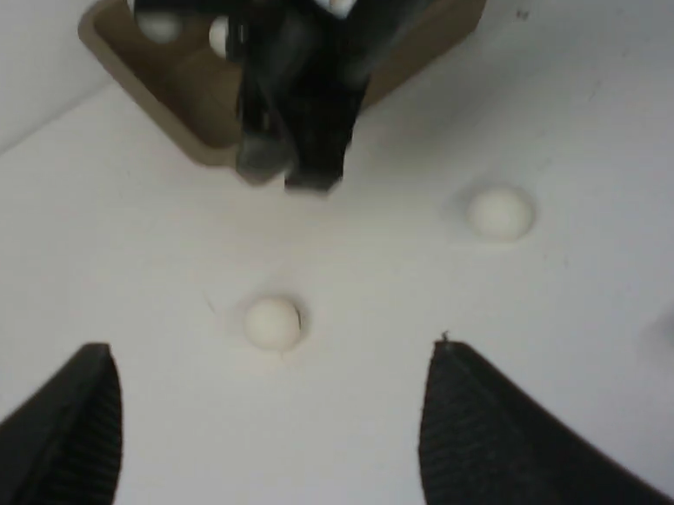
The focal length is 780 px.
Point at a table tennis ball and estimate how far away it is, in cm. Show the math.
Pixel: (274, 328)
Opposite edges: (243, 324), (301, 324)
Apparent span = 301 - 243 = 58 px
Real span ~ 4.1 cm
Depth = focal length * real span / apparent span = 780 * 4.1 / 58 = 55.1 cm
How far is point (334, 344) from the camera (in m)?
0.539
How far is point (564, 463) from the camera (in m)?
0.082
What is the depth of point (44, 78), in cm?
68.5
